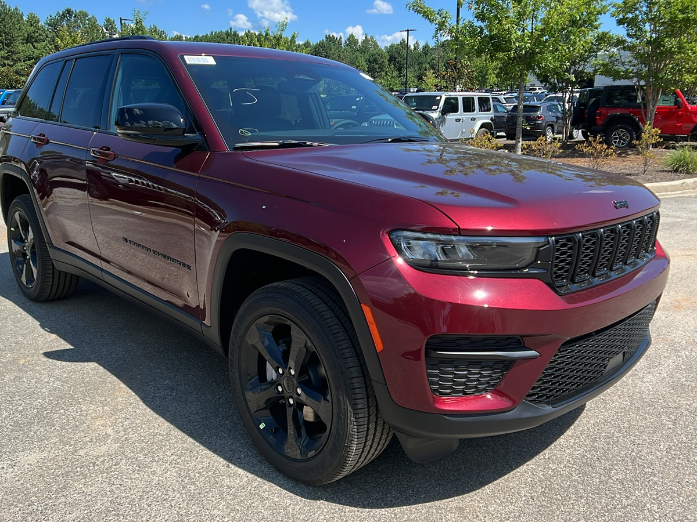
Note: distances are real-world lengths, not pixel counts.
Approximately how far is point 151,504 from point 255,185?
136cm

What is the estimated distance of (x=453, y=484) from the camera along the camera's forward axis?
2.56 m

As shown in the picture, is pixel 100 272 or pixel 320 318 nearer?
pixel 320 318

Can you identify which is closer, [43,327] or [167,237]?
[167,237]

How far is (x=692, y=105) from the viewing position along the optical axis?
1779 cm

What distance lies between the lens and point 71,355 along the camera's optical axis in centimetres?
383

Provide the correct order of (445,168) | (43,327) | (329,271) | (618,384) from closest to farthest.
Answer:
(329,271)
(445,168)
(618,384)
(43,327)

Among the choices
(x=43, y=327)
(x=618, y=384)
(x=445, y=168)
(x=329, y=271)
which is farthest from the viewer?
(x=43, y=327)

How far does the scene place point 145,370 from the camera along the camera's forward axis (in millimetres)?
3612

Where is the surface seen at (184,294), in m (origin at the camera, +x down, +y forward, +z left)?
(0.17, 3.03, 0.82)

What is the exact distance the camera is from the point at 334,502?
2435mm

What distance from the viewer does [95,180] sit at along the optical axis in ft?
11.6

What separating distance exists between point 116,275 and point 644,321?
286cm

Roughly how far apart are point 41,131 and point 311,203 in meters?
2.90

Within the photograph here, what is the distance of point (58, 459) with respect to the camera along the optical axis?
2708 millimetres

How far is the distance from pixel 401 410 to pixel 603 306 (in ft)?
2.77

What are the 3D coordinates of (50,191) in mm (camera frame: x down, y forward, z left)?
(-475, 4119, 2036)

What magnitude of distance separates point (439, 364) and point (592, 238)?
759 mm

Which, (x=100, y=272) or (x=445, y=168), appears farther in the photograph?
(x=100, y=272)

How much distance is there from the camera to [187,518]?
2.33m

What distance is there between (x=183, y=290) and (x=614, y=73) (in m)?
16.4

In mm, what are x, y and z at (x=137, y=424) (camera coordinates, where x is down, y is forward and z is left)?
(818, 3015, 1054)

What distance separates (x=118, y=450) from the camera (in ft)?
9.12
